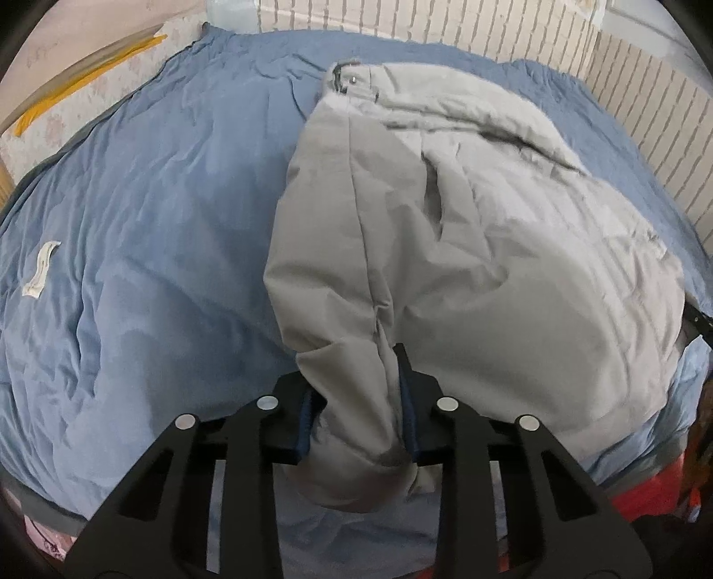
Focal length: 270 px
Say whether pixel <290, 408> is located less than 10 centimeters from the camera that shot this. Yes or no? Yes.
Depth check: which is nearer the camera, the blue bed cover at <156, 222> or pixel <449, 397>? Pixel <449, 397>.
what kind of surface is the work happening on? A wrinkled blue cloth, like a bed cover
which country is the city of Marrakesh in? Morocco
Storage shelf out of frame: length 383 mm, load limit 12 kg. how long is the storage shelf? The storage shelf is 383 mm long.
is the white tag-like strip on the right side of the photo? No, the small white strip is on the left side.
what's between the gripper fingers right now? A bunched-up part of a pale grey fabric item is between the fingers.
